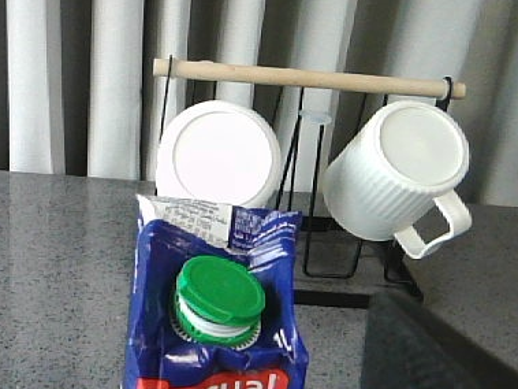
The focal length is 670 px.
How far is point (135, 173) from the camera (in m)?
0.711
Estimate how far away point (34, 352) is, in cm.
46.4
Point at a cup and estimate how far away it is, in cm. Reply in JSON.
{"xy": [402, 165], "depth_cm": 46.4}
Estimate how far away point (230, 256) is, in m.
0.243
